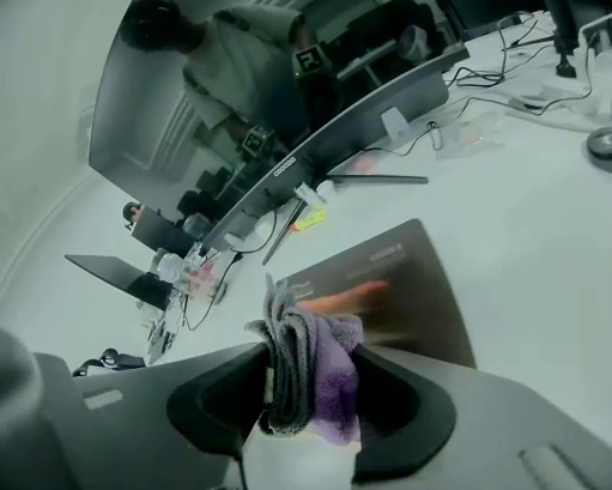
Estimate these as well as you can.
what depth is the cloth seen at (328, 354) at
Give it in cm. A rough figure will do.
7 centimetres
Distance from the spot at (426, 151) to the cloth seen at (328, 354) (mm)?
302 millimetres
